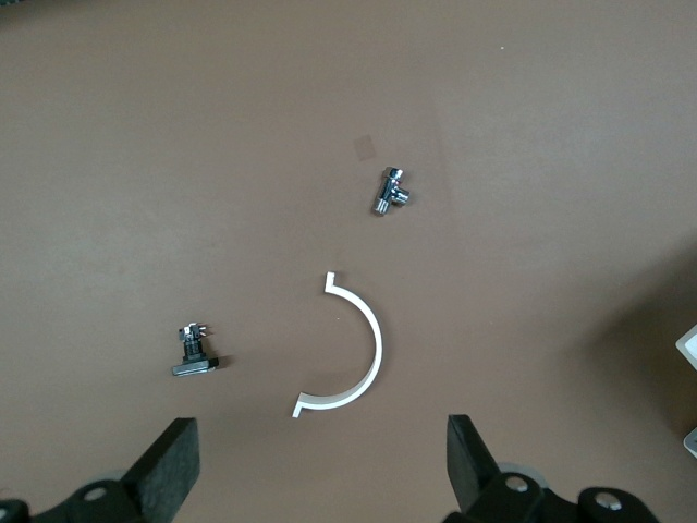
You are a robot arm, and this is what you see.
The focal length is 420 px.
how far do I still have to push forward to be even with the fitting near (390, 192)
0.382 meters

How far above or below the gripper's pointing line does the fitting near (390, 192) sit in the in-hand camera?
up by 0.123 meters

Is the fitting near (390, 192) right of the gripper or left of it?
right

